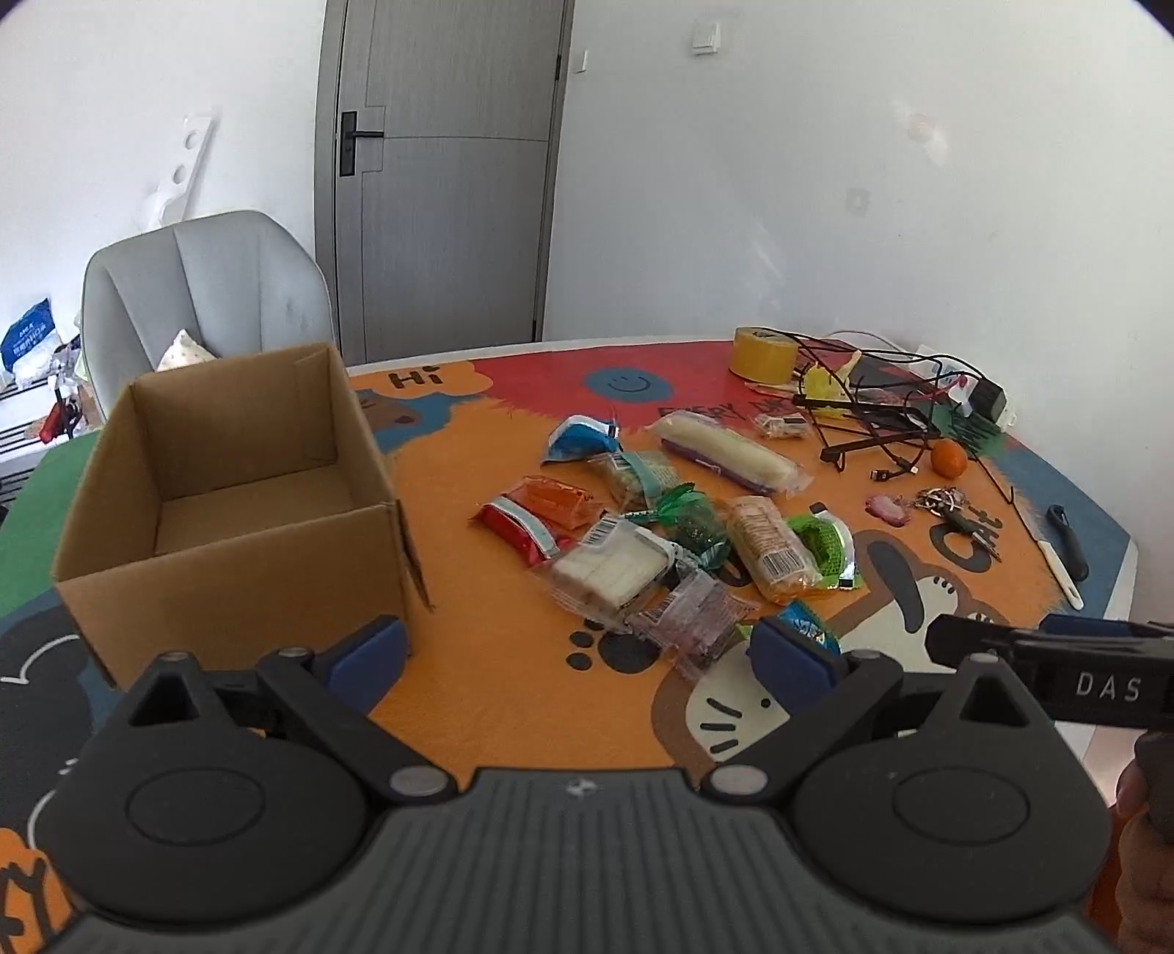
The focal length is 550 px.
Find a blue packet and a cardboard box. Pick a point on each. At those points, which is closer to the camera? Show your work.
Blue packet: pixel (580, 435), depth ~ 41.0 cm
Cardboard box: pixel (287, 541), depth ~ 18.0 cm
Comparison: 18.0 < 41.0
Closer to the camera: cardboard box
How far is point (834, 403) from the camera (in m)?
0.555
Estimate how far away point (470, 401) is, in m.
0.498
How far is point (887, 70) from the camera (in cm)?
62.5
